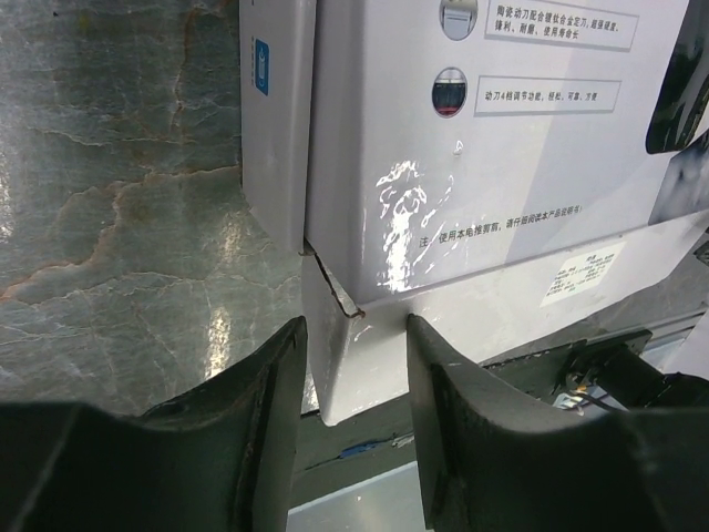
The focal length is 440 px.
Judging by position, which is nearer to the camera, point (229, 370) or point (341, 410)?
point (229, 370)

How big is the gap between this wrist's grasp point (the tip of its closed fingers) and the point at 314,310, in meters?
0.025

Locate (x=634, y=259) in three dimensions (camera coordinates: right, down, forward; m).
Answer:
(0.147, -0.004, 0.232)

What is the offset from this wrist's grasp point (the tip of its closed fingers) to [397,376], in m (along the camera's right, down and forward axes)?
(0.016, 0.024, 0.021)

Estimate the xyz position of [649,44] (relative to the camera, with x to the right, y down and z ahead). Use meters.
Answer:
(0.107, -0.083, 0.160)

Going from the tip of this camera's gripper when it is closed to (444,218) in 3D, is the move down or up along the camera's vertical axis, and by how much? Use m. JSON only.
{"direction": "up", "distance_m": 0.034}

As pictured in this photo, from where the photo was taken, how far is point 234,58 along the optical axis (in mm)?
166

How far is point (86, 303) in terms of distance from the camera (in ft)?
0.623

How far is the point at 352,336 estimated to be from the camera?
0.463 feet

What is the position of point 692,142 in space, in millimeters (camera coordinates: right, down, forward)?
(160, -60, 207)

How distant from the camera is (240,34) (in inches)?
6.25

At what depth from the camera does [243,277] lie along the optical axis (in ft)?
0.736

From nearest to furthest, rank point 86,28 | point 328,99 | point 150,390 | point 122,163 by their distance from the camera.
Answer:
point 328,99
point 86,28
point 122,163
point 150,390

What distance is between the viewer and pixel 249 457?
0.069 m

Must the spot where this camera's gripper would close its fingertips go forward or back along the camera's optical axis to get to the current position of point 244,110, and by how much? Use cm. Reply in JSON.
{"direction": "forward", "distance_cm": 2.1}

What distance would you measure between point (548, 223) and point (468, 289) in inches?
1.72

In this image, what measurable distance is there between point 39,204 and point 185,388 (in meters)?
0.128

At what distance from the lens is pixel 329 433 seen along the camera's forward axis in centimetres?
34.3

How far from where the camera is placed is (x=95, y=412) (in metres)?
0.035

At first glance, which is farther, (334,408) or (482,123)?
(334,408)

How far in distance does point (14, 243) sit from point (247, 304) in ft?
0.343

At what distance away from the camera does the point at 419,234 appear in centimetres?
13.6

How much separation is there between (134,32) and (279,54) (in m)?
0.061

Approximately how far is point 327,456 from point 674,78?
1.100 feet

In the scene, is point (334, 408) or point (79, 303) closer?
point (334, 408)

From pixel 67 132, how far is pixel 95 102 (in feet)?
0.049

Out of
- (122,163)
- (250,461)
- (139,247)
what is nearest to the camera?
(250,461)
